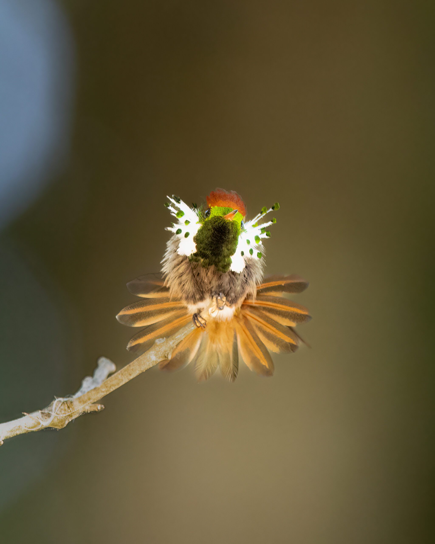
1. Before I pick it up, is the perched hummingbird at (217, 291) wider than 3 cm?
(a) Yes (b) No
(a)
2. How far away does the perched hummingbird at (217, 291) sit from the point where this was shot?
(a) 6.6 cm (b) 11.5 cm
(b)
